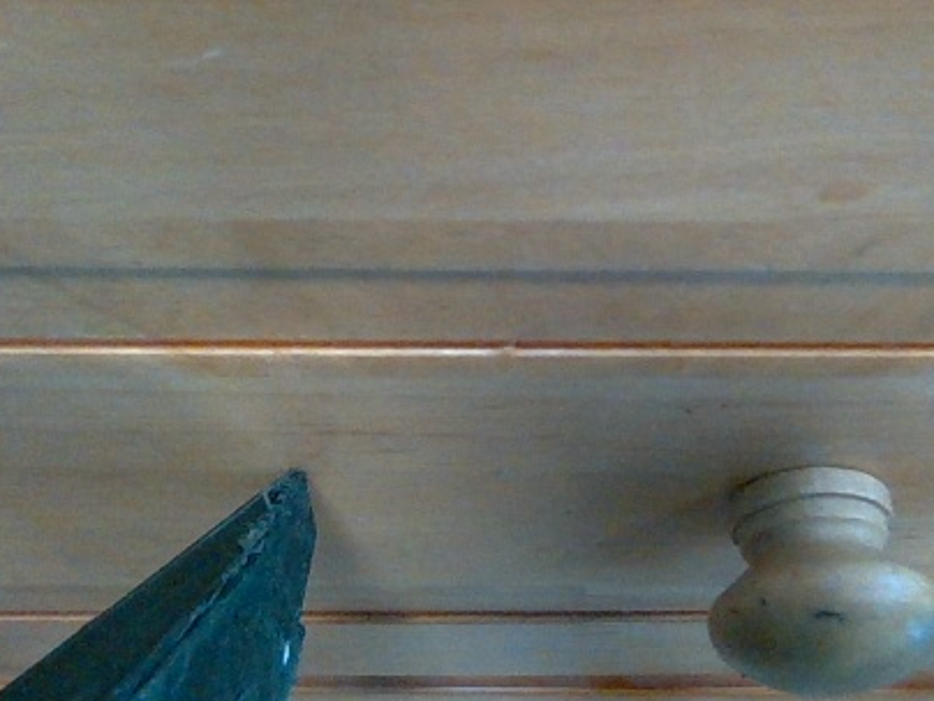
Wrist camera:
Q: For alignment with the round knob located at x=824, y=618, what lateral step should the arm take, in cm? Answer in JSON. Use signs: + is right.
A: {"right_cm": 1.5}
